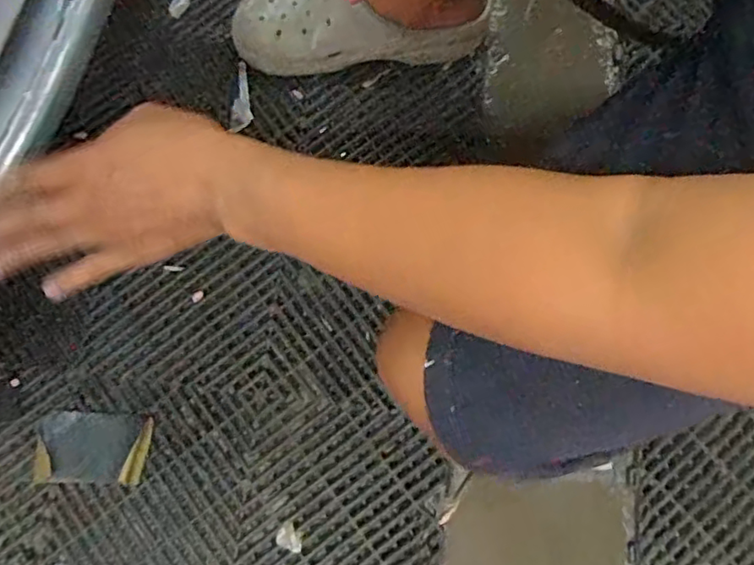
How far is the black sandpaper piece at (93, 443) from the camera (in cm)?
64.8
